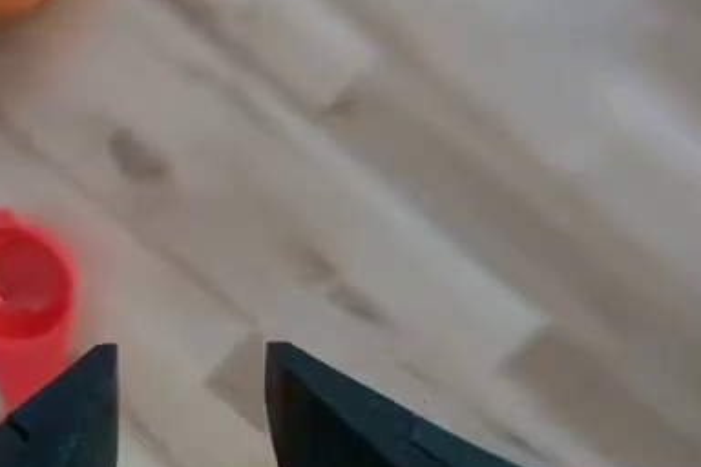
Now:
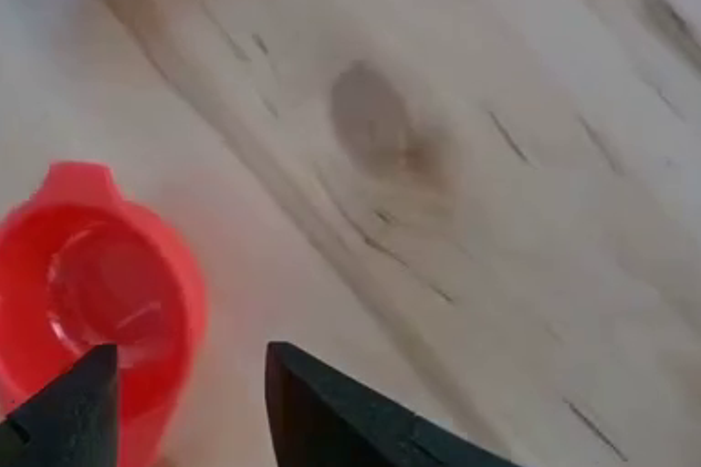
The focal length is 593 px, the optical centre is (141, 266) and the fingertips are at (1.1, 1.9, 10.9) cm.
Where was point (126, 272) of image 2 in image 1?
[31, 260]
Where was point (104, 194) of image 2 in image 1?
[12, 222]
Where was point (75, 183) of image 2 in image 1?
out of view
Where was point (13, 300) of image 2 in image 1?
out of view
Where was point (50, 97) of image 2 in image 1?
out of view
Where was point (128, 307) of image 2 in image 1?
[36, 277]
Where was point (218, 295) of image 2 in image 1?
[81, 264]
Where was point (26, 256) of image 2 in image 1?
out of view
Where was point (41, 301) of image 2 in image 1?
out of view
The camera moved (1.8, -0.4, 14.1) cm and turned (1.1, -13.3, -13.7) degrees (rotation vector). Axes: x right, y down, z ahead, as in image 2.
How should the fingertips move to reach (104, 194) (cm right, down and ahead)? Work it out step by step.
Same point in image 1: (12, 222)
Lens distortion: small
With the camera's turn undone = (12, 222) rotated by (-1.1, 13.3, 13.7) degrees = (163, 222)
Parallax in x = 163 - 104 = 59 px
Pixels from centre = 163 - 141 = 22 px
Depth = (focal length * move right - pixels from centre * move ahead) / parallax = (593 * 1.8 - 22 * 14.1) / 59 = (1067.4 - 310.2) / 59 = 757.2 / 59 = 12.8 cm
Right of the camera = (x - centre x) * depth / focal length = (104 - 141) * 12.8 / 593 = -0.8 cm
Down from the camera = (y - centre y) * depth / focal length = (194 - 266) * 12.8 / 593 = -1.6 cm
Offset = (right, down, depth) - fingertips = (-0.8, -1.6, 12.8) - (1.1, 1.9, 10.9) = (-1.9, -3.5, 1.9) cm
Would closing now pinch that exact spot? no
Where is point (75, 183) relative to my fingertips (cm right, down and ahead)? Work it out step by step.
Same point in image 1: out of view, so can't triangulate
Depth ≈ 13.8 cm
Right of the camera = (x - centre x) * depth / focal length = (75 - 141) * 13.8 / 593 = -1.5 cm
Down from the camera = (y - centre y) * depth / focal length = (183 - 266) * 13.8 / 593 = -1.9 cm
Offset = (right, down, depth) - fingertips = (-1.5, -1.9, 13.8) - (1.1, 1.9, 10.9) = (-2.6, -3.8, 2.9) cm
Would closing now pinch that exact spot? no
